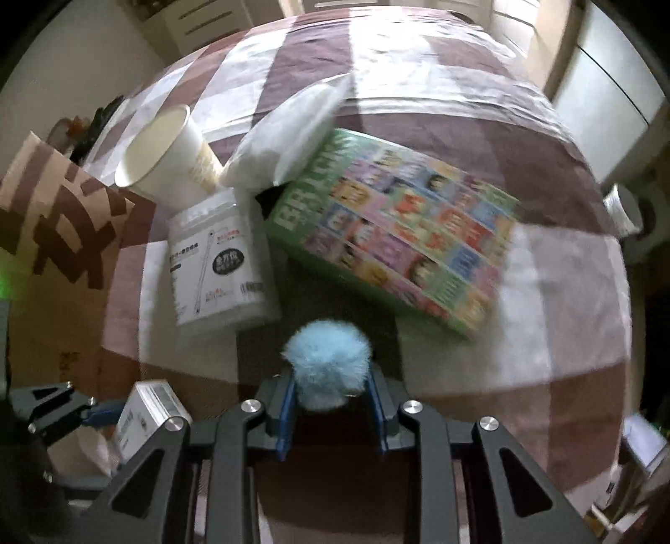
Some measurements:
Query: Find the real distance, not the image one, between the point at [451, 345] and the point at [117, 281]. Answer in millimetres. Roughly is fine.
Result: 289
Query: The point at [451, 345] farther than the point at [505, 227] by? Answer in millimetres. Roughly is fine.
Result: 34
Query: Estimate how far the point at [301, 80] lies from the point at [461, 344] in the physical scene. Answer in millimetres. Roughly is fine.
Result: 282
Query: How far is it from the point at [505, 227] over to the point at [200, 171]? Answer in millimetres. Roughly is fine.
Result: 179
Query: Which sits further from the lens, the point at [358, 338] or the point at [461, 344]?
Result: point at [461, 344]
